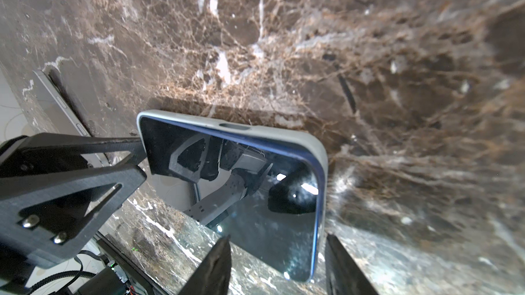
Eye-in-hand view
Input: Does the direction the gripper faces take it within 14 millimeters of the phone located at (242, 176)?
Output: No
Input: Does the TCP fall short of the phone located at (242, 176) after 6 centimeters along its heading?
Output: No
